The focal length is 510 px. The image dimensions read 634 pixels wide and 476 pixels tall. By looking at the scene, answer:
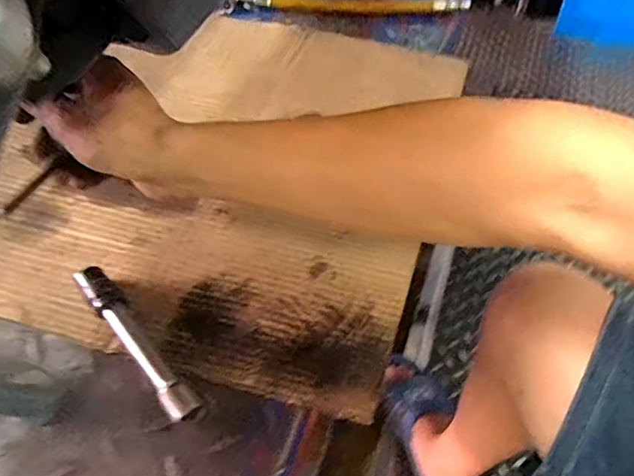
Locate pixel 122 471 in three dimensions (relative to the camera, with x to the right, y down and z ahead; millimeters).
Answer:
(-123, 149, 324)

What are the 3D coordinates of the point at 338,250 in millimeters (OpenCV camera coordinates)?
(18, 12, 424)

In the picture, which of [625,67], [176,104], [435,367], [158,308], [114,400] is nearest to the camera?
[114,400]

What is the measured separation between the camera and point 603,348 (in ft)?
1.326

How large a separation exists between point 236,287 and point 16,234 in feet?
0.638

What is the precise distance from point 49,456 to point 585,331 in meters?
0.415

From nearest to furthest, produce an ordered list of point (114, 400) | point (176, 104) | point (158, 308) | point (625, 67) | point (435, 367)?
1. point (114, 400)
2. point (158, 308)
3. point (176, 104)
4. point (435, 367)
5. point (625, 67)

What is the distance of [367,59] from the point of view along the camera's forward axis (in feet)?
1.913

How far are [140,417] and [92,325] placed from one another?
3.38 inches

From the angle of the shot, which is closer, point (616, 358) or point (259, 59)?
point (616, 358)

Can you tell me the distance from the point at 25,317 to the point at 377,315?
0.261m

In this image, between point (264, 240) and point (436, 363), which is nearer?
point (264, 240)

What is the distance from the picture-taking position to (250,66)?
57.3 centimetres

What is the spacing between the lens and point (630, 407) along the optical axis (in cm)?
39.0

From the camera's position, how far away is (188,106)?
539 mm

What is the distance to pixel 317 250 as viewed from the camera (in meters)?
0.426

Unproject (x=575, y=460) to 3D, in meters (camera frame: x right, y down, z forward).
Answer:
(0.224, 0.193, 0.411)

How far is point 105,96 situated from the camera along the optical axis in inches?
14.34

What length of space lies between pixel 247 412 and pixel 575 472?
0.955ft

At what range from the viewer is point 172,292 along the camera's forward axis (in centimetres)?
40.7

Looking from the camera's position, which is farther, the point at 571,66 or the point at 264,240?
the point at 571,66

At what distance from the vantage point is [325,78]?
56.5cm

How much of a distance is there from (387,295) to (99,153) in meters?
0.225
